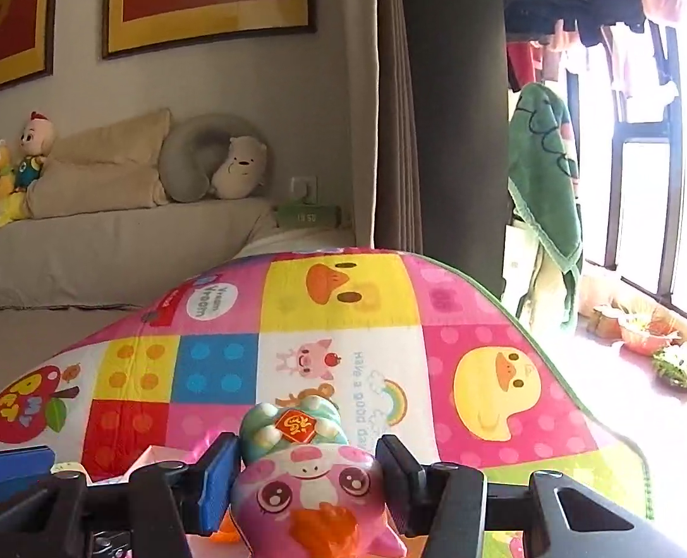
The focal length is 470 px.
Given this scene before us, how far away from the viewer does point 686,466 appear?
1227 millimetres

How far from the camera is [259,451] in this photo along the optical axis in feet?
0.389

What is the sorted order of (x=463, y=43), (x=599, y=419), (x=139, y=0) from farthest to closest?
(x=139, y=0) > (x=463, y=43) > (x=599, y=419)

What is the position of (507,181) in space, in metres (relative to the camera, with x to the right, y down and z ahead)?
(0.415, -0.254, 1.132)

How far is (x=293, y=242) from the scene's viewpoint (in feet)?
3.259

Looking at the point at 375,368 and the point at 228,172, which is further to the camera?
the point at 228,172

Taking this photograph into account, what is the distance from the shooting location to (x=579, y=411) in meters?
0.526

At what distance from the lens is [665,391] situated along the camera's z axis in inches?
66.22

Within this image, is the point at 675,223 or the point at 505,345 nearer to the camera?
the point at 505,345

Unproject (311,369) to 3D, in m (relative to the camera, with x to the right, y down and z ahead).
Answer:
(-0.037, 0.105, 0.542)

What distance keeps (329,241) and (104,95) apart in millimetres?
988

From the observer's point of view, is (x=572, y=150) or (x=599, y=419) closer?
(x=599, y=419)

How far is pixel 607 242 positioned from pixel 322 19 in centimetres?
254.9

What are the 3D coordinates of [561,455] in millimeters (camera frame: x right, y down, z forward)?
(255, 195, 472)

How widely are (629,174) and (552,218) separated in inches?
72.45

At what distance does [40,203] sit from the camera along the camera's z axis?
121.1 cm

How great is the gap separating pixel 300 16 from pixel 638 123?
2271 millimetres

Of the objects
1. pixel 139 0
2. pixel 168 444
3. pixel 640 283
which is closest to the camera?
pixel 168 444

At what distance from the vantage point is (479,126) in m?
1.058

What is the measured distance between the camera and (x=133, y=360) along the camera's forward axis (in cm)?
53.4

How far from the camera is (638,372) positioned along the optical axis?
186.9 cm

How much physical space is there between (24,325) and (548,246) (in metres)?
1.580

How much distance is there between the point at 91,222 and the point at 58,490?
133.4cm
